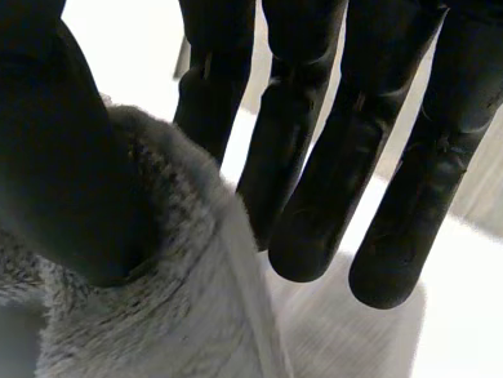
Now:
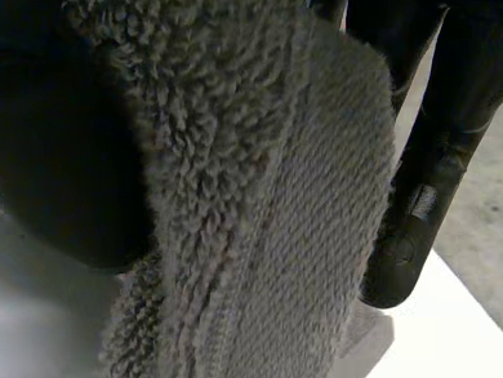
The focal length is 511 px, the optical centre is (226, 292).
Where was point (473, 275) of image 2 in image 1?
out of view
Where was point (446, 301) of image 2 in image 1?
out of view
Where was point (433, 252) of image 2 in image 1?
out of view
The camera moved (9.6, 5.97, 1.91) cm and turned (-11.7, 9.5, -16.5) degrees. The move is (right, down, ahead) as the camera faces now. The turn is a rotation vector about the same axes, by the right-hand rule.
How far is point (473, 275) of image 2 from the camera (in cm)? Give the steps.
Same point in image 1: out of view, so can't triangulate
Depth: about 57.5 cm
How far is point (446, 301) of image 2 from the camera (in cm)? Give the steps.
Same point in image 1: out of view, so can't triangulate
Depth: about 50.0 cm
